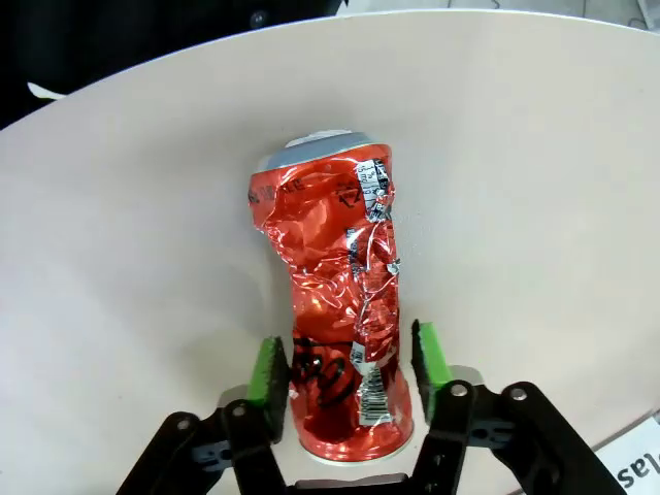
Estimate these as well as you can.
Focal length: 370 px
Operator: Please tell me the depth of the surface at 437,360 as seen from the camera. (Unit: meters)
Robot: Close to 0.122 meters.
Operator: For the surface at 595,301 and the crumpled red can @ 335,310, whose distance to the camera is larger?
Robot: The surface at 595,301 is the more distant one.
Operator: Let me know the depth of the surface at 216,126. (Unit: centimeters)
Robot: Close to 15.6 centimeters.
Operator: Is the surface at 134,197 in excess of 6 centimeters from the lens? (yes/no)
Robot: yes
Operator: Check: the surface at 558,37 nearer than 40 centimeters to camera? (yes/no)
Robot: yes
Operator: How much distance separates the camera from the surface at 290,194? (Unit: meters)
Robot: Somewhere near 0.121 meters.
